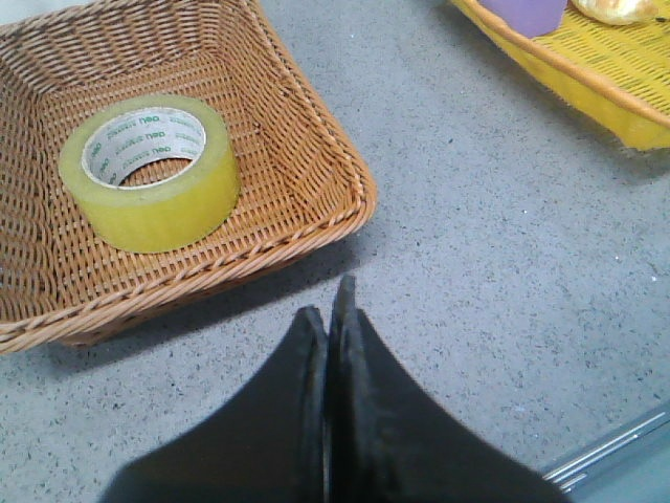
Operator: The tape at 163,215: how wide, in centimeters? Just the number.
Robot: 10.1
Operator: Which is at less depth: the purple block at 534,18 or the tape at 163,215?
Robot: tape
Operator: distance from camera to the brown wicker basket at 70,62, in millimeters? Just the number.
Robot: 478
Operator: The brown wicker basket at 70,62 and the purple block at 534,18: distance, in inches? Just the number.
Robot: 17.2
